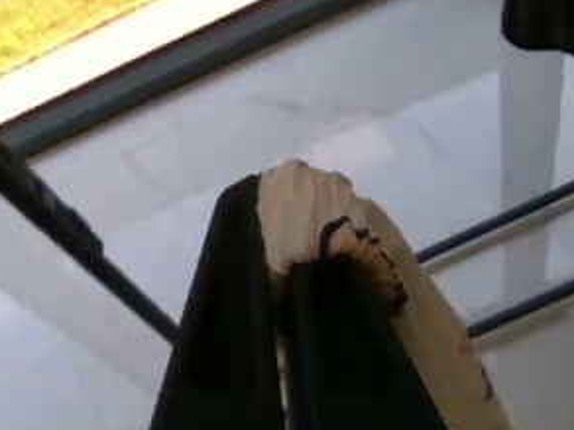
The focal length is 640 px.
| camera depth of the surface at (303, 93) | 104 cm |
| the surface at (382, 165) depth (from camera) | 94 cm |
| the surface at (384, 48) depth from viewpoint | 104 cm |
